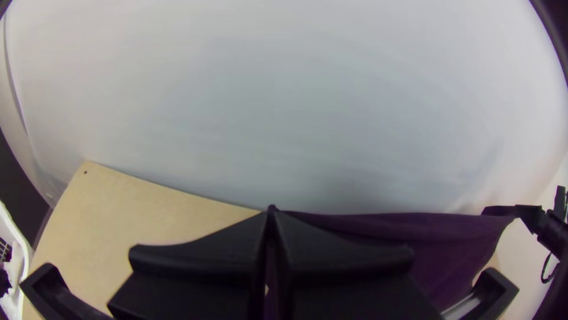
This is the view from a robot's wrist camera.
**Question:** How far away from the viewer does the spot at pixel <227, 60> sit?
(a) 0.960 m (b) 0.170 m (c) 0.539 m (d) 0.302 m
**Answer:** b

**Question:** what depth is the spot at pixel <381, 145> at
(a) 0.511 m (b) 1.122 m (c) 0.233 m
**Answer:** c

**Question:** Distance, the spot at pixel <227, 60> to the spot at pixel <403, 104>?
(a) 0.382 m (b) 0.756 m (c) 0.193 m
**Answer:** c

**Question:** Give me the difference in range between the spot at pixel <210, 77> and the spot at pixel <214, 17>, the first being farther.
(a) 0.042 m (b) 0.072 m (c) 0.124 m
**Answer:** a

